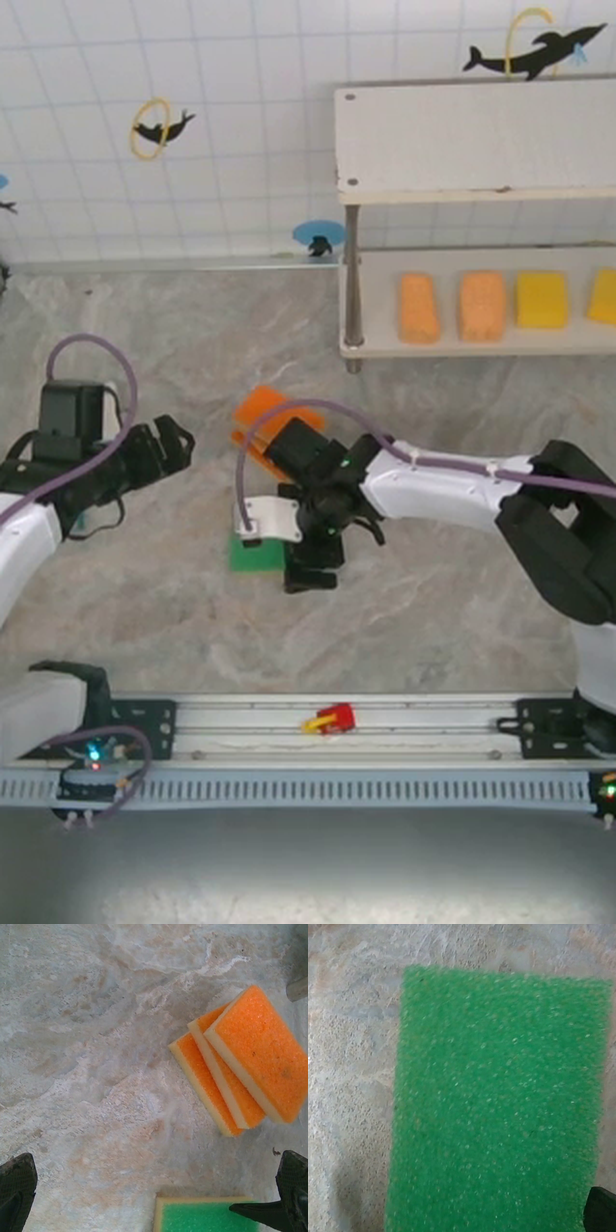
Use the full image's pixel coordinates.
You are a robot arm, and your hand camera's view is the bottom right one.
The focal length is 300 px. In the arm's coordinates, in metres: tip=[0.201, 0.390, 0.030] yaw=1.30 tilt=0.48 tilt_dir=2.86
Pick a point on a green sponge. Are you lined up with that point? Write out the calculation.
Green sponge: pixel (493, 1133)
Spot straight below the gripper: (439, 1185)
Gap right in the picture ≈ 0.021 m
Gap up in the picture ≈ 0.020 m
Picture right, in the arm's axes = (cos(yaw), sin(yaw)) = (cos(1.30), sin(1.30)) = (0.267, 0.964)
Picture up, in the arm's axes = (-sin(yaw), cos(yaw)) = (-0.964, 0.267)
Move = gap right × picture right + gap up × picture up = 0.021 × (0.267, 0.964) + 0.020 × (-0.964, 0.267) = (-0.014, 0.026) m
New position = tip + move = (0.201, 0.390) + (-0.014, 0.026) = (0.187, 0.416) m
Length of the move = √((-0.014)² + 0.026²) = 0.030 m
Lined up (within 0.02 m)? 0.030 ≥ 0.02, so no
